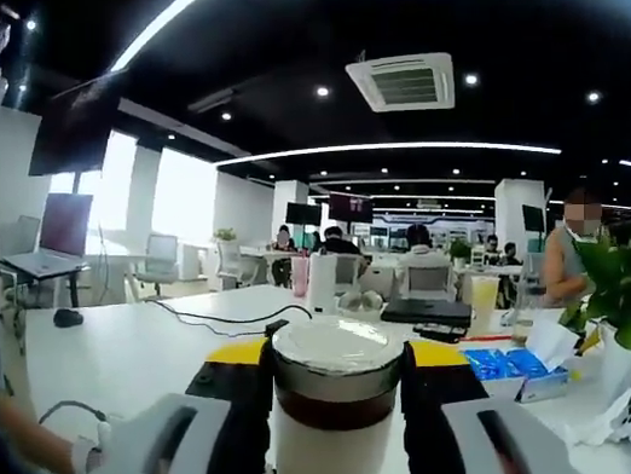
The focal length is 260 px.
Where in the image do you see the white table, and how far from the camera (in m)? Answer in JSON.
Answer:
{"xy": [139, 351], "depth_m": 0.411}

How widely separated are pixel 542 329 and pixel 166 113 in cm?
462.6

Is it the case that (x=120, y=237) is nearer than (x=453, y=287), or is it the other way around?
(x=453, y=287)

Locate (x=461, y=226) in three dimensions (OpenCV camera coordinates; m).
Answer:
(3.286, -0.214, 5.108)

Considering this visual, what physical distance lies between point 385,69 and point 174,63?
251.3 cm

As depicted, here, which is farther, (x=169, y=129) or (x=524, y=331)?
(x=169, y=129)

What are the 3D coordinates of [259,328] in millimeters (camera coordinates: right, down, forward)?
(-163, 260, 685)

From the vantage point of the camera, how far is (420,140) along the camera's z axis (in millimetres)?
3958

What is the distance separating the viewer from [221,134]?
14.229 ft

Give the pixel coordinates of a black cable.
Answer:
(229, 321)

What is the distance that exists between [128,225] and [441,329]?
4.74 m

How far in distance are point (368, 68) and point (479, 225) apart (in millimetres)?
4642

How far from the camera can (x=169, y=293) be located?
319.9 centimetres

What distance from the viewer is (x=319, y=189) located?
6.30 m

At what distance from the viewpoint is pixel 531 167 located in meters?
3.96

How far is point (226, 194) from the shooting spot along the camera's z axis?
5650 mm

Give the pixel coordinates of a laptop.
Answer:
(55, 236)

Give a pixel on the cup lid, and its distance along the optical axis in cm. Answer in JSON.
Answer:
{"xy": [336, 399], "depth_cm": 8.3}

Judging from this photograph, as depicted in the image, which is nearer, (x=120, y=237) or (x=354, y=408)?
(x=354, y=408)

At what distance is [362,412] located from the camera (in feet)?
0.28

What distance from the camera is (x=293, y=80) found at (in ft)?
9.10
